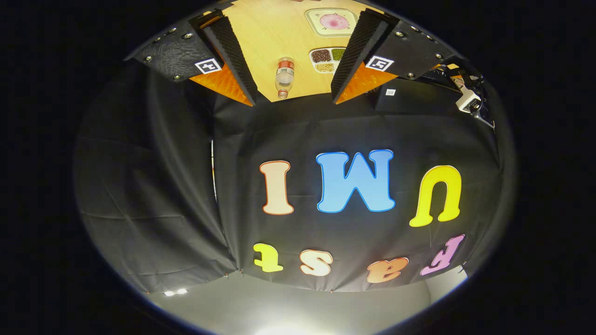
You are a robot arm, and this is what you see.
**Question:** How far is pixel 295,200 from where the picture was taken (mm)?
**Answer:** 649 millimeters

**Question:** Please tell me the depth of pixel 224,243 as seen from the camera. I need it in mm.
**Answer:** 749 millimeters

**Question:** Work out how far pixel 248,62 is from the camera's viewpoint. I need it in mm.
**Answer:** 409 millimeters

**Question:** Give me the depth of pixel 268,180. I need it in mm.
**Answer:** 703 millimeters

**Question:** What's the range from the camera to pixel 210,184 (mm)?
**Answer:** 740 millimeters

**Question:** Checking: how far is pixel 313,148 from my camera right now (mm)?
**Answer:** 645 millimeters

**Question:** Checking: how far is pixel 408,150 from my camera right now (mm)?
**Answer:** 492 millimeters

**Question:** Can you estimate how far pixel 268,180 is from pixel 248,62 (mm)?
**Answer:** 603 millimeters

